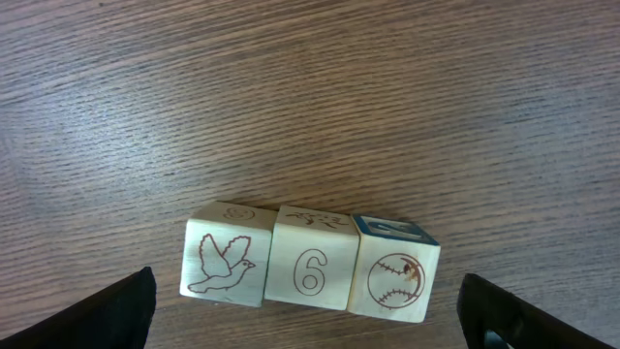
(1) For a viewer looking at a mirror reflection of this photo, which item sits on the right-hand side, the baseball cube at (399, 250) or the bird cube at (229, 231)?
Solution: the bird cube
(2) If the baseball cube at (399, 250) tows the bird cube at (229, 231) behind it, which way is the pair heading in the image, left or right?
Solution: right
